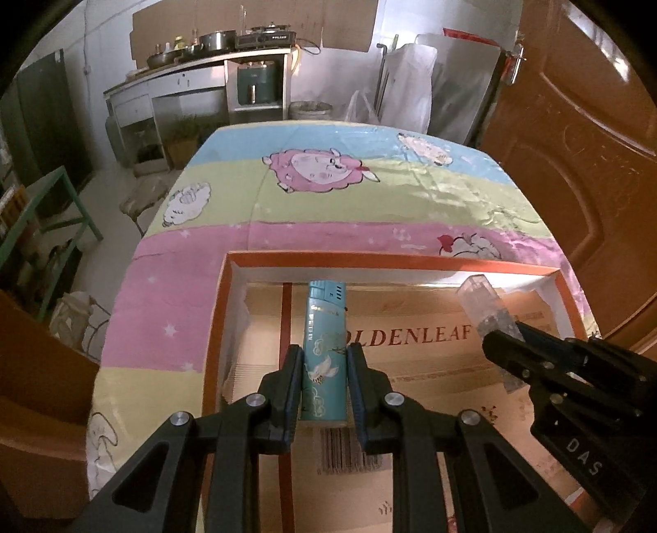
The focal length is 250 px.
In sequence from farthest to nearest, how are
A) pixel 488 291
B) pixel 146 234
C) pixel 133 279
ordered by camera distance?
pixel 146 234 → pixel 133 279 → pixel 488 291

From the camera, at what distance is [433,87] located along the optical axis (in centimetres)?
104.0

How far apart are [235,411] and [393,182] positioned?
272 mm

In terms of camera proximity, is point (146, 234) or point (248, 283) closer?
point (248, 283)

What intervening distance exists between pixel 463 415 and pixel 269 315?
0.414 ft

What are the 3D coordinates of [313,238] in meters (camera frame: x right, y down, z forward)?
(-0.010, -0.040, 0.203)

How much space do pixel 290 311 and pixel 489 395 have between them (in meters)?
0.148

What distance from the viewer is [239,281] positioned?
0.160 m

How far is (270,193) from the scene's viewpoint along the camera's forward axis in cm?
23.5

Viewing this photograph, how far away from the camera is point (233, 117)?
46.50 inches

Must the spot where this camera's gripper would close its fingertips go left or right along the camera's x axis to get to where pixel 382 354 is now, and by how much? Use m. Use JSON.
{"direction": "right", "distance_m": 0.035}

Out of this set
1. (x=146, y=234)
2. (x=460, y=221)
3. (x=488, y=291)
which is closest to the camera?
(x=488, y=291)

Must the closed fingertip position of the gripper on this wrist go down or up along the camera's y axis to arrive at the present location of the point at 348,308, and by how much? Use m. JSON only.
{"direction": "up", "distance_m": 0.020}

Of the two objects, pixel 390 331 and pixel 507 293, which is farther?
pixel 507 293

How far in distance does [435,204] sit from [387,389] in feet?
0.744

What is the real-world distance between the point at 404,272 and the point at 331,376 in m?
0.092

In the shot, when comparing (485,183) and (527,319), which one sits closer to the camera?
(527,319)

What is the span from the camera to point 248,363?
14.0 centimetres

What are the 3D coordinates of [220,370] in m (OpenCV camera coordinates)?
(-0.057, 0.045, 0.123)

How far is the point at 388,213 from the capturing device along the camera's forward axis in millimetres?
230

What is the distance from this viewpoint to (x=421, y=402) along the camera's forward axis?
0.429 ft

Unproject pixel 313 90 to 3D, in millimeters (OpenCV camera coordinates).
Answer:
(-90, -1381, 1381)

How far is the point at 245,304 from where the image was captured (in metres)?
0.162

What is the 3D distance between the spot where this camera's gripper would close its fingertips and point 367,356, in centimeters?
3.1

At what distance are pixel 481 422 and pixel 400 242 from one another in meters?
0.169

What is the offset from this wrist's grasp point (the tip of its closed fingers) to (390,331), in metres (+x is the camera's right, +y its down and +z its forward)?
(0.042, -0.006, 0.027)

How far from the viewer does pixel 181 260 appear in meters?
0.180
